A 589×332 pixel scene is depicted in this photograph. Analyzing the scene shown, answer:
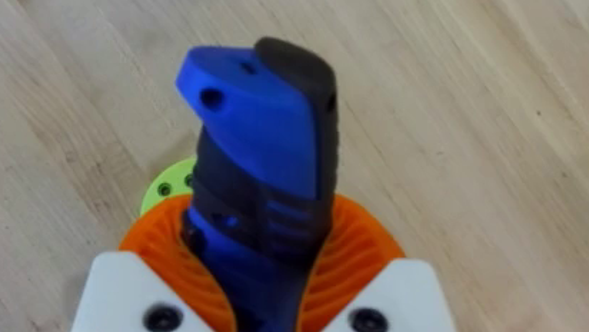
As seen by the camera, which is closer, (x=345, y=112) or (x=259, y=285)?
(x=259, y=285)

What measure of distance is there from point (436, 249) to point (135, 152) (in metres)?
0.24

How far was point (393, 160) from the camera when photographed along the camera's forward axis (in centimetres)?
41.3

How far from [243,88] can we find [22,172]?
0.27 m

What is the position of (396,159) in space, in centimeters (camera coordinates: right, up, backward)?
(7.8, 0.5, -41.4)

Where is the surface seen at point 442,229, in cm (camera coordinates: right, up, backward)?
(11.3, -4.9, -41.4)

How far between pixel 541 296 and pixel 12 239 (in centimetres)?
39.7

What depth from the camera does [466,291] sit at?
0.41 meters

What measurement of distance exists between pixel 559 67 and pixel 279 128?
1.255 feet

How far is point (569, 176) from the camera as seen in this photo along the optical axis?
443mm

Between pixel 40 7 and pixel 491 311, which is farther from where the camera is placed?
pixel 491 311

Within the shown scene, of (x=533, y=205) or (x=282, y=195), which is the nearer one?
(x=282, y=195)

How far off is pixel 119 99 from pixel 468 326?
1.026 ft

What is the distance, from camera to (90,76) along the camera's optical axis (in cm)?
37.2

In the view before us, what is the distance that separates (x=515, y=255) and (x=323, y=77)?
1.068ft

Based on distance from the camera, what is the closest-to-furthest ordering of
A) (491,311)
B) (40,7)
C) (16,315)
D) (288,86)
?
(288,86) → (16,315) → (40,7) → (491,311)

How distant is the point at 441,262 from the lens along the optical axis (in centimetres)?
41.0

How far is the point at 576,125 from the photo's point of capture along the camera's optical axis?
1.480ft

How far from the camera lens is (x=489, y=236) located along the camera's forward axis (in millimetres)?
421

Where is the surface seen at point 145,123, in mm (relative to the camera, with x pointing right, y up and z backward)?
(-109, 31, -375)

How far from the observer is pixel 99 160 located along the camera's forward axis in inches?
14.36

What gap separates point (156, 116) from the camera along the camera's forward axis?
0.38 meters

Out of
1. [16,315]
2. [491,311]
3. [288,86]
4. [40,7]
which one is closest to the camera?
[288,86]
